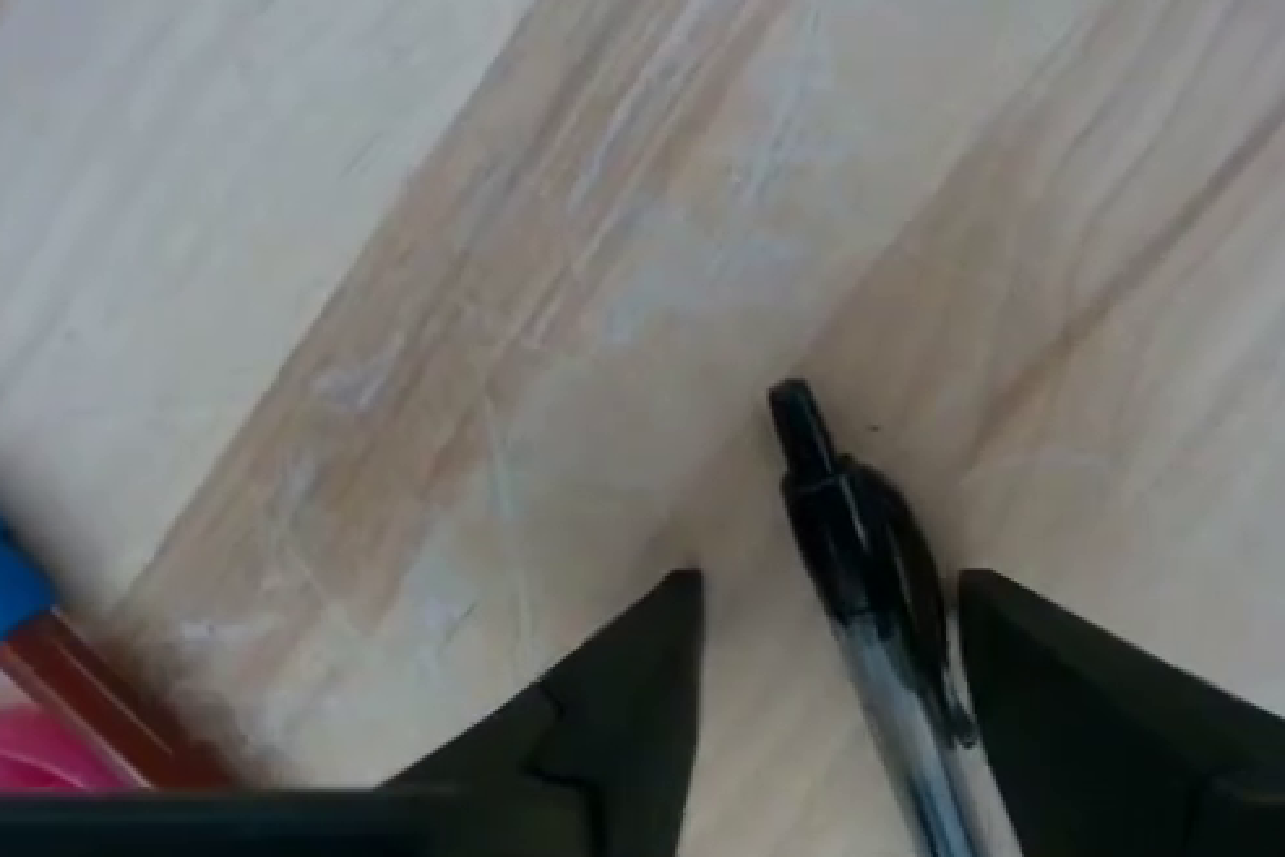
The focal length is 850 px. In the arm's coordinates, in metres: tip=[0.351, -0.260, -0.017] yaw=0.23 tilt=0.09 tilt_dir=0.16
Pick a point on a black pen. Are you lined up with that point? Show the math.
Black pen: pixel (869, 587)
Going straight down, the gripper lands at: (822, 599)
Error right in the image ≈ 0.002 m
Error up in the image ≈ 0.010 m
Image right, in the arm's axes = (cos(yaw), sin(yaw)) = (cos(0.23), sin(0.23)) = (0.974, 0.228)
Image up, in the arm's axes = (-sin(yaw), cos(yaw)) = (-0.228, 0.974)
Move = error right × image right + error up × image up = 0.002 × (0.974, 0.228) + 0.010 × (-0.228, 0.974) = (0.000, 0.010) m
Target = tip + move = (0.351, -0.260) + (0.000, 0.010) = (0.351, -0.250) m
Length of the move = √(0.000² + 0.010²) = 0.010 m
Lined up (within 0.02 m)? 0.010 < 0.02, so yes
